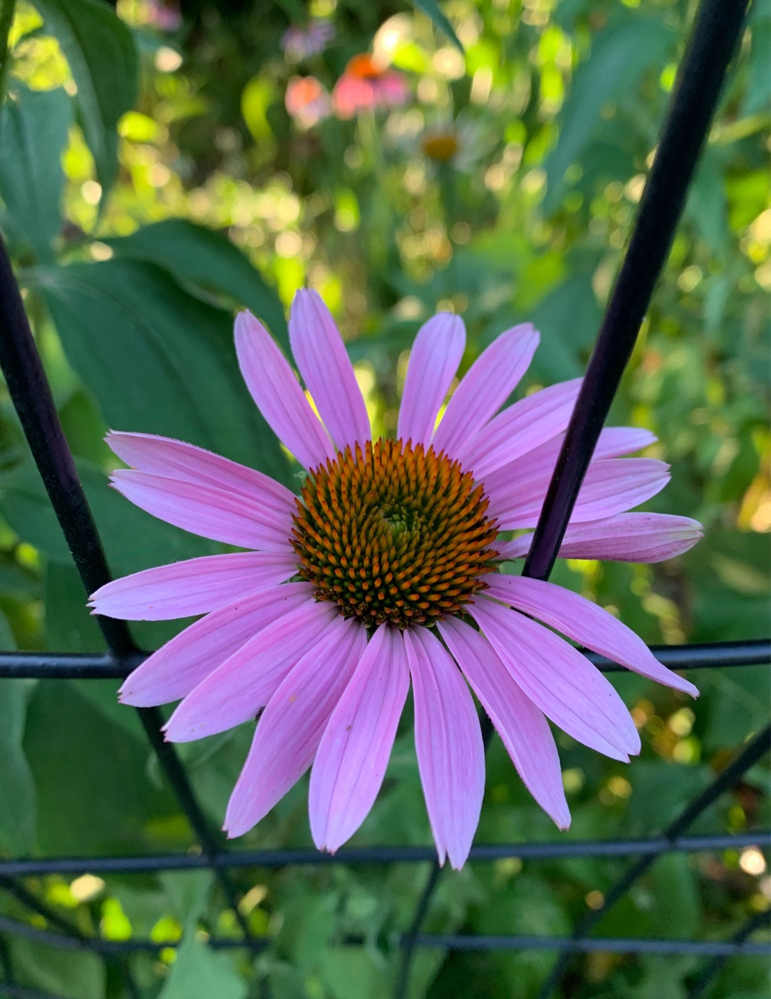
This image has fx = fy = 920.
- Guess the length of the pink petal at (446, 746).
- 37mm
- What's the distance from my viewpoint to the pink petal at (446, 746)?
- 142mm
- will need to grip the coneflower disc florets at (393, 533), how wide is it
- 35mm
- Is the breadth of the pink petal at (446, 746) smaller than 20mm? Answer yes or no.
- Yes
